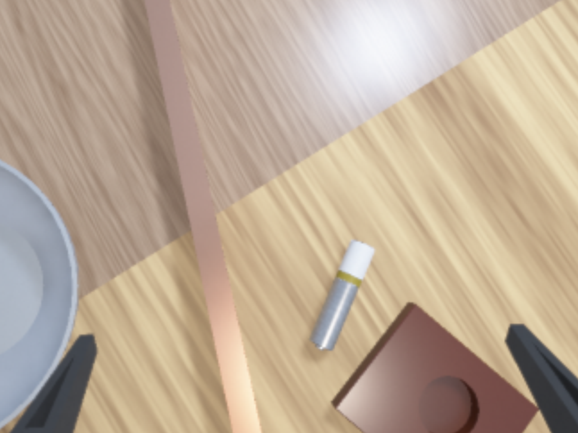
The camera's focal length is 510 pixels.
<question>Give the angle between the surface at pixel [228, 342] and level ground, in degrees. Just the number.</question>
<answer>0</answer>
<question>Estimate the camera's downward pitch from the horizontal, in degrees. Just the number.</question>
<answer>82</answer>
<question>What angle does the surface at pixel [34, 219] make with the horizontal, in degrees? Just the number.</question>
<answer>51</answer>
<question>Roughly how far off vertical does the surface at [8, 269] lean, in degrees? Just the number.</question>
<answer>90</answer>
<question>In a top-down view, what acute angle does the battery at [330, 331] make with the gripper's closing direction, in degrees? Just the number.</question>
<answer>64</answer>
